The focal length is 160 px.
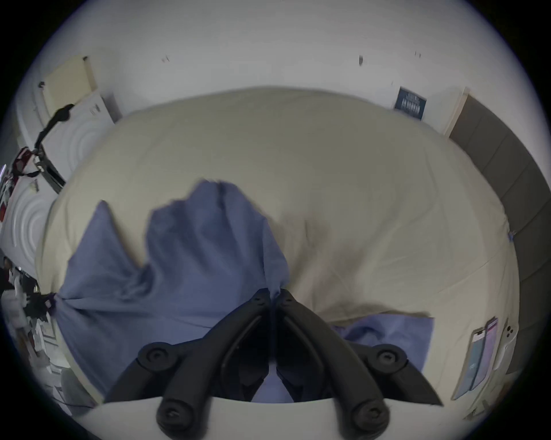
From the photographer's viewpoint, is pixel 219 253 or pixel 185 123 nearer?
pixel 219 253

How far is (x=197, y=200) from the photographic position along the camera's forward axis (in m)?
0.199

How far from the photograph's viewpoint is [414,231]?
17.8cm

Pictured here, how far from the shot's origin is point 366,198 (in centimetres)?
20.8

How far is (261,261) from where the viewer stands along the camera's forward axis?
160mm

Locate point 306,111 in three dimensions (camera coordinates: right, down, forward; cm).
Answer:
(8.1, -29.0, 36.5)

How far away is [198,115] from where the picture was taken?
0.386 meters

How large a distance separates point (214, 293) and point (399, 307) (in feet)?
0.672

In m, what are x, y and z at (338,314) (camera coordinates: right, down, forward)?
(0.063, 0.094, 0.138)

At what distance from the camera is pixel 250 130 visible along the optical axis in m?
0.306

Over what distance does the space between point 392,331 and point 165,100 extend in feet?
4.149

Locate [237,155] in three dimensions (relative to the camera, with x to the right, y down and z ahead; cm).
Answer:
(-6.5, -11.1, 25.8)

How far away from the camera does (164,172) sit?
24.9 centimetres

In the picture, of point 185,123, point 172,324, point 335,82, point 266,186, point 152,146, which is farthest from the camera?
point 335,82

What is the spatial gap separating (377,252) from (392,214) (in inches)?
2.68

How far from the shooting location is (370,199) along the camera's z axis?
0.678ft

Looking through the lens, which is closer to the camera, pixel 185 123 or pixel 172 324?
pixel 172 324

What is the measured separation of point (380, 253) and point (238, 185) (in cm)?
20.7

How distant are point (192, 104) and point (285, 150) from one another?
522mm

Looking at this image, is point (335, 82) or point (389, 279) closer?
point (389, 279)

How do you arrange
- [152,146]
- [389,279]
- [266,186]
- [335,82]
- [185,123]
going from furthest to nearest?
[335,82] → [185,123] → [152,146] → [266,186] → [389,279]

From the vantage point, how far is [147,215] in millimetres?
200

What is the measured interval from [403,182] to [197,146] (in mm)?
396
